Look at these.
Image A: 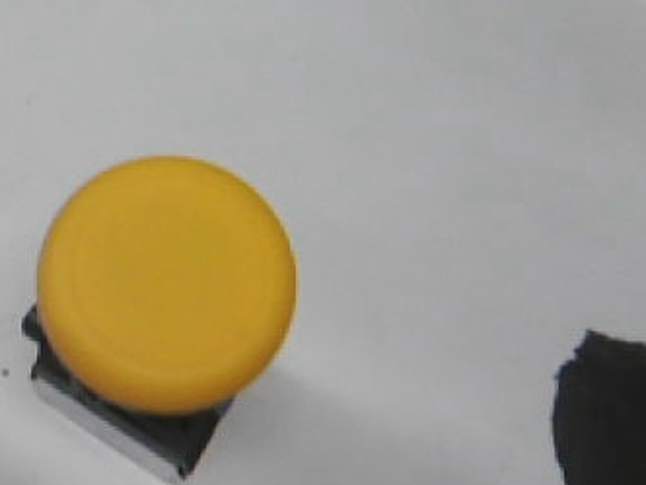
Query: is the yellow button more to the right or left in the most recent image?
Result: left
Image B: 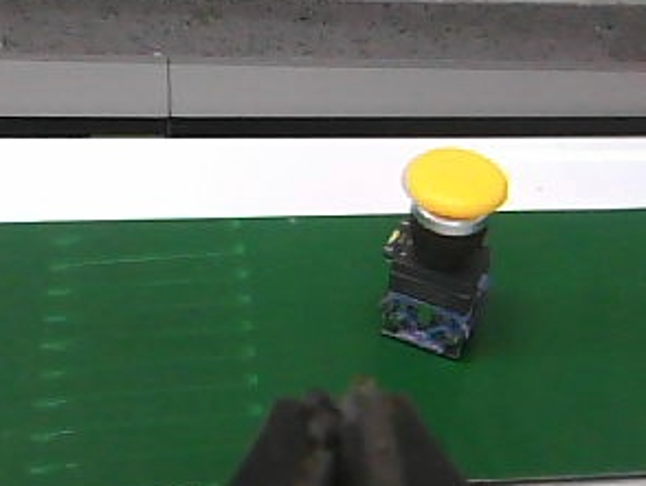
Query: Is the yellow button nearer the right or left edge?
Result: right
